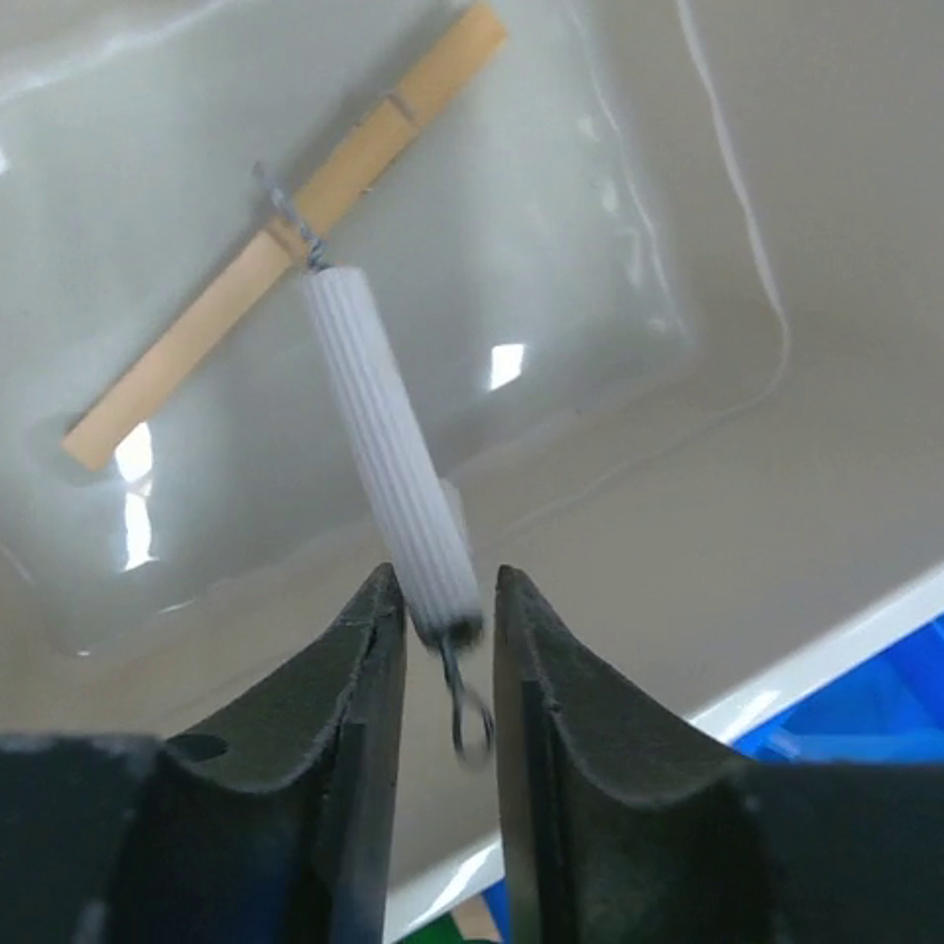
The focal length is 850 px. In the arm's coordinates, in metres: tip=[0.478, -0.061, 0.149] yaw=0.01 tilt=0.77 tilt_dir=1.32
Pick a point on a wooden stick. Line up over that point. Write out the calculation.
Wooden stick: pixel (474, 38)
Where the gripper would land: (449, 579)
Gap right in the image ≈ 0.035 m
Gap up in the image ≈ 0.132 m
Image right, in the arm's axes = (cos(yaw), sin(yaw)) = (cos(0.01), sin(0.01)) = (1.000, 0.010)
Image up, in the arm's axes = (-sin(yaw), cos(yaw)) = (-0.010, 1.000)
Move = gap right × image right + gap up × image up = 0.035 × (1.000, 0.010) + 0.132 × (-0.010, 1.000) = (0.034, 0.132) m
Goal = tip + move = (0.478, -0.061) + (0.034, 0.132) = (0.512, 0.071) m
Distance to move = √(0.034² + 0.132²) = 0.136 m
Lined up before the move (within 0.02 m)? 0.136 ≥ 0.02, so no
